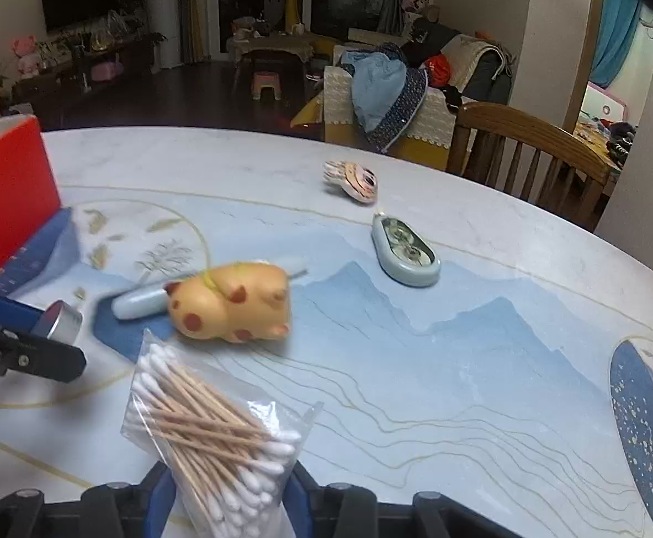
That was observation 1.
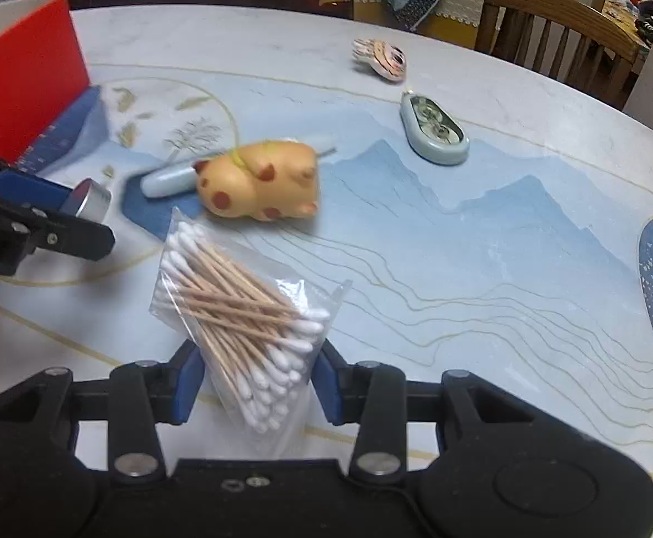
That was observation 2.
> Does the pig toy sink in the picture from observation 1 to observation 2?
no
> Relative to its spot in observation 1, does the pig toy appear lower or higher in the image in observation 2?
higher
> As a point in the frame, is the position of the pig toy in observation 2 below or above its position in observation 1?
above
